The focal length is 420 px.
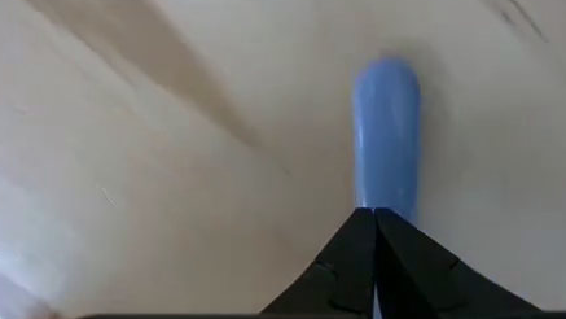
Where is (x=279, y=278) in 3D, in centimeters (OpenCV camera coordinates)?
(-0.1, 3.8, 13.5)

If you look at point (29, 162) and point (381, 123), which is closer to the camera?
point (381, 123)

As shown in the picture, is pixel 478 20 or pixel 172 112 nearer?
pixel 478 20

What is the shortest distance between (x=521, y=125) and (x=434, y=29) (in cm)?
3.7

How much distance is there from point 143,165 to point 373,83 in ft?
0.239

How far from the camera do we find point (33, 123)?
0.135 m

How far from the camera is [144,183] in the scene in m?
0.134

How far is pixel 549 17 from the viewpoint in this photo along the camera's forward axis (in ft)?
0.338

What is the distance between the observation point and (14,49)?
13.0 cm

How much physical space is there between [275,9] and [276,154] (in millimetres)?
41

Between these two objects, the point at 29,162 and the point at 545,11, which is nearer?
the point at 545,11

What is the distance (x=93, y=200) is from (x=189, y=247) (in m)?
0.033

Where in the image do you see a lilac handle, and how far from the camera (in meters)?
(386, 132), 0.115 meters

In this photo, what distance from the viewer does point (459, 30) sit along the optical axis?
0.353 ft

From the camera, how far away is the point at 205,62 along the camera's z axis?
0.122 m

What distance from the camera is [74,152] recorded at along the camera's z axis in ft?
0.443

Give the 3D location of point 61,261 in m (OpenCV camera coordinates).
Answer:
(-0.071, 0.033, 0.146)

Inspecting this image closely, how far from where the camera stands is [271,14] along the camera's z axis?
4.54 inches
